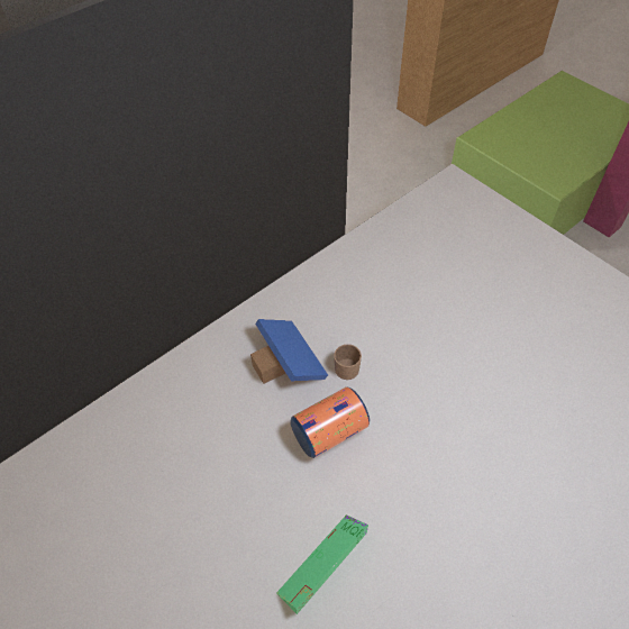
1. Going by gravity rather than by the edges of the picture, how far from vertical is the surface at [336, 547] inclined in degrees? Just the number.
48
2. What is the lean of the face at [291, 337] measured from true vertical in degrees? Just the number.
52
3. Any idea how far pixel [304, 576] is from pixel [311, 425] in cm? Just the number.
21.6
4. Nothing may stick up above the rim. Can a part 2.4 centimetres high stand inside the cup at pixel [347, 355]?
yes
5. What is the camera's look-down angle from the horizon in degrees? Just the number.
53
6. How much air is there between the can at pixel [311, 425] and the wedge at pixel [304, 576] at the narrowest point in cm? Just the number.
9.8
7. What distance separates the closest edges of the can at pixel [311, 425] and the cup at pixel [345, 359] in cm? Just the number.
4.0
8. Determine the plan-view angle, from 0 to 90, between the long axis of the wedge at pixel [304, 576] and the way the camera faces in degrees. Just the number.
44
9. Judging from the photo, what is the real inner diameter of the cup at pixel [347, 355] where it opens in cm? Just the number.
4.3
